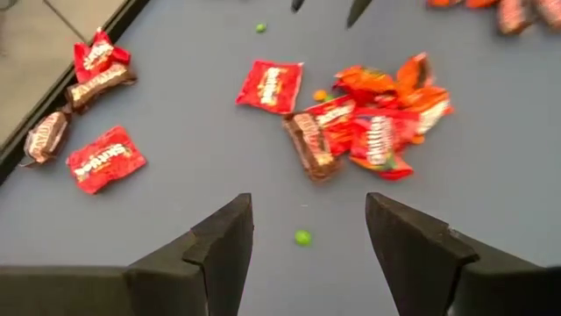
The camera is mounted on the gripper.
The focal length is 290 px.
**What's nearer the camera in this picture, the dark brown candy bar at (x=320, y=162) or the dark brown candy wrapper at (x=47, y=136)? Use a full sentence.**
Between the dark brown candy bar at (x=320, y=162) and the dark brown candy wrapper at (x=47, y=136), the one that comes first in depth is the dark brown candy bar.

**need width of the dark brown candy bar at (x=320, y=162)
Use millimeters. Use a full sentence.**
Side to side, the width of the dark brown candy bar at (x=320, y=162) is about 34 millimeters.

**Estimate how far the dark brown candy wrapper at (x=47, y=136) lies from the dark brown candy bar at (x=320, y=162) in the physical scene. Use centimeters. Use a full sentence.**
Measured in 3D, the distance from the dark brown candy bar at (x=320, y=162) to the dark brown candy wrapper at (x=47, y=136) is 33.9 centimeters.

